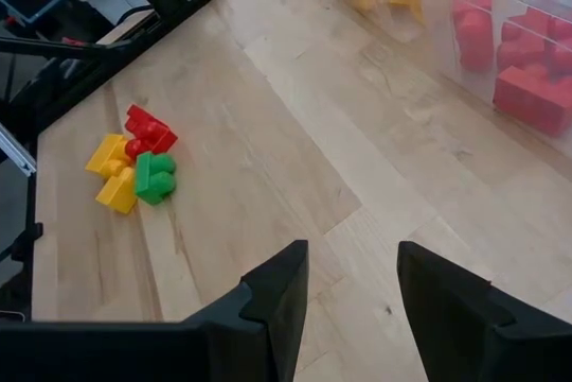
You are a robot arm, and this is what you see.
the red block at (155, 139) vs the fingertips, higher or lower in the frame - higher
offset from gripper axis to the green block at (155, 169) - left by 8.9 in, down by 2.7 in
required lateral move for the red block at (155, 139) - left
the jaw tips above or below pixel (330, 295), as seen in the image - above
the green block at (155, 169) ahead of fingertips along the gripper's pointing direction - 12.5 in
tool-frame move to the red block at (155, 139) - left by 9.6 in, down by 1.6 in, forward by 14.5 in
